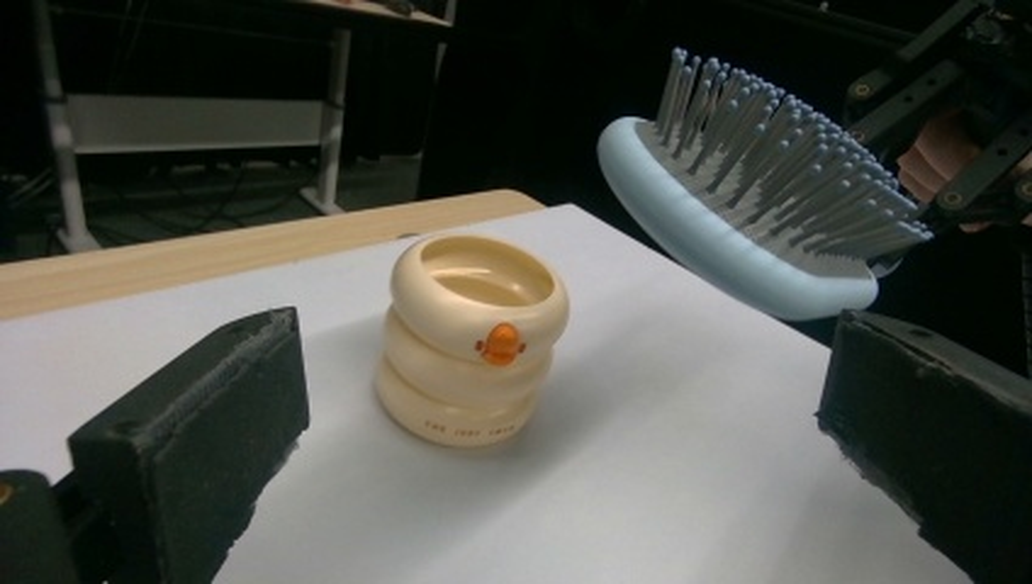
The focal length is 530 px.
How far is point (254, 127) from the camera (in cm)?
160.5
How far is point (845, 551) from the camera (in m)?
0.328
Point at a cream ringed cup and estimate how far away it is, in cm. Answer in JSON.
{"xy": [473, 337], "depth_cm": 26.5}
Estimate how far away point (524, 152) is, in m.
1.567
